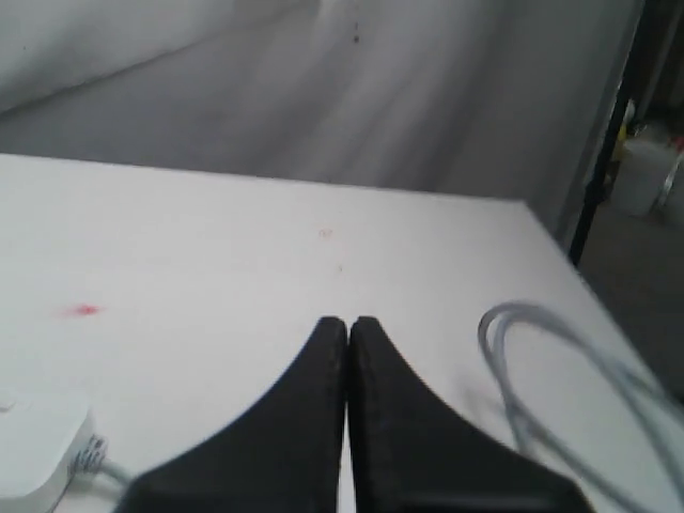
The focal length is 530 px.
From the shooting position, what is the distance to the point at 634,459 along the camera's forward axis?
366 mm

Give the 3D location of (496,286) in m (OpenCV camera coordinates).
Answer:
(0.157, 0.051, 0.534)

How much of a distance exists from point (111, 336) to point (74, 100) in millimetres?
624

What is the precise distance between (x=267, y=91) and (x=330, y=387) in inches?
34.47

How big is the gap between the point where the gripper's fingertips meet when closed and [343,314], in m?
0.344

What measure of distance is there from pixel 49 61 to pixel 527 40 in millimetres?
780

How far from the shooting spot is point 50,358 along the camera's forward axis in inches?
14.76

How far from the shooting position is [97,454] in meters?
0.302

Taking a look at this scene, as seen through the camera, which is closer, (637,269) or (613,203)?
(637,269)

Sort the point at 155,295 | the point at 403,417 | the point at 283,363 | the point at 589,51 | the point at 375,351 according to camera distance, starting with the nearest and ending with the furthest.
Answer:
the point at 403,417, the point at 375,351, the point at 283,363, the point at 155,295, the point at 589,51

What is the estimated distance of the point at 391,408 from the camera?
77mm

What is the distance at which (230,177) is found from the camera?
676 millimetres

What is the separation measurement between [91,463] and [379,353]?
10.57 inches

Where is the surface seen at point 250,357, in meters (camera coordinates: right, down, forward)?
(-0.069, 0.093, 0.402)

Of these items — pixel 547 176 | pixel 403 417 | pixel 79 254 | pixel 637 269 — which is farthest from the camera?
pixel 637 269

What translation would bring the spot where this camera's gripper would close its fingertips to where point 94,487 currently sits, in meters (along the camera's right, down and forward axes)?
(-0.139, 0.107, 0.177)

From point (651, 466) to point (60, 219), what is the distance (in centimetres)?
55.4

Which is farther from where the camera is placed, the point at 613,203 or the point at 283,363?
the point at 613,203

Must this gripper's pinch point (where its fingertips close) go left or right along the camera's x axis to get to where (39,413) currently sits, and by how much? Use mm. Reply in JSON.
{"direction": "left", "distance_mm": 173}

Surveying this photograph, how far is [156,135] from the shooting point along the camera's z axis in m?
0.924

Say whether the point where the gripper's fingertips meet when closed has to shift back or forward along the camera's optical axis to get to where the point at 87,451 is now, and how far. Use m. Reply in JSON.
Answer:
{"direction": "forward", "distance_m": 0.182}

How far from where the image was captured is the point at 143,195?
60.5 cm

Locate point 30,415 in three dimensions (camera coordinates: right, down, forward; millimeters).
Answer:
(-175, 101, 299)

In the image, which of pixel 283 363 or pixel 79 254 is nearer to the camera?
pixel 283 363

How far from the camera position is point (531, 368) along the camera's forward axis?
1.427 ft

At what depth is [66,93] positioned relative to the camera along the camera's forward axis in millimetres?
874

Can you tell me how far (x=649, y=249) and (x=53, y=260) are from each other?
7.823ft
